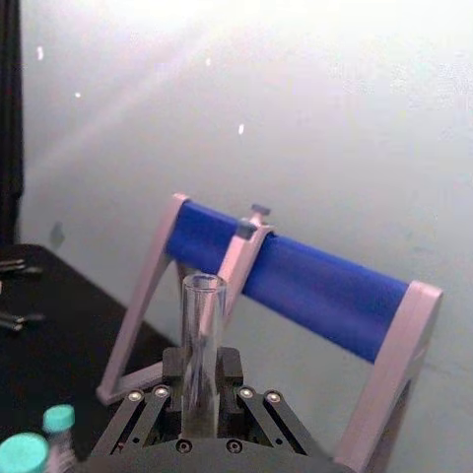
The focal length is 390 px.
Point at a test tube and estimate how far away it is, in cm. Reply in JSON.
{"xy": [203, 404], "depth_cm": 14.3}
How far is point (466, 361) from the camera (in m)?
0.369
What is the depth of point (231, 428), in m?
0.133
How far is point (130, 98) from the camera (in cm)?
69.0
